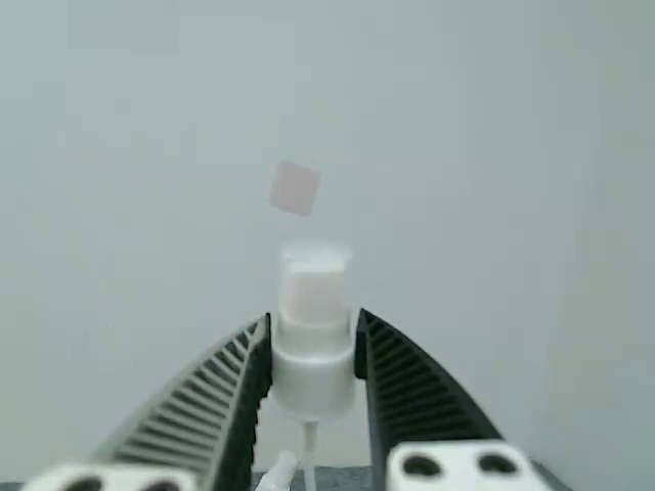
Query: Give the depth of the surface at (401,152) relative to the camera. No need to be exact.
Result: 25 in.
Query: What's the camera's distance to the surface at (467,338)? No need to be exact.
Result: 29 in.
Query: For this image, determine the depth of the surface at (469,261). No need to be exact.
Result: 28 in.
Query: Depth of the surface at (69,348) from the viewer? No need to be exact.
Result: 23 in.
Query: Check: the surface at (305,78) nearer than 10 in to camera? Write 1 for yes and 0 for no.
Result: 0
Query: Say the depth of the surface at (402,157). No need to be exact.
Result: 25 in.
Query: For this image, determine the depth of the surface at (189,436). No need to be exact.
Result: 3 in.
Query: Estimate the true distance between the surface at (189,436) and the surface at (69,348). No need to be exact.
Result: 24 in.
